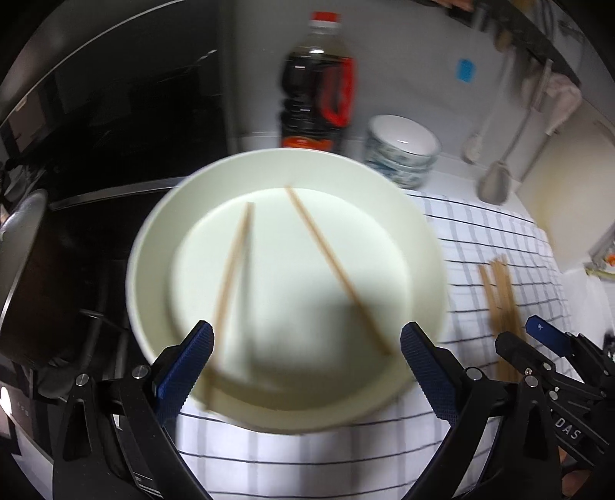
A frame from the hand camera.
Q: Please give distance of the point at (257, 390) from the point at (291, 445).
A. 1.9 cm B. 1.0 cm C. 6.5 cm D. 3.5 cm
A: C
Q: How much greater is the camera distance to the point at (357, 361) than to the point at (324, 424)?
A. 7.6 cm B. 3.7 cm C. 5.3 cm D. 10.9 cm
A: A
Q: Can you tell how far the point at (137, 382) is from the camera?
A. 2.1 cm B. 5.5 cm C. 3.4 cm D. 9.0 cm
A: B
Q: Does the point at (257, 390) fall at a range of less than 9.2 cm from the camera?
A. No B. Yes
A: A
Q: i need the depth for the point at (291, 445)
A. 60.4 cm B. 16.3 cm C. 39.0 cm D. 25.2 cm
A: B
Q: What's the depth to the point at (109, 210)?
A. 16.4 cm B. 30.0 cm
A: B
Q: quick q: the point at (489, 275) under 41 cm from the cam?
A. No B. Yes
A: B
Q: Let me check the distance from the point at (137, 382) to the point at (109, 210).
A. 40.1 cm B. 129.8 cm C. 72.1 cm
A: A
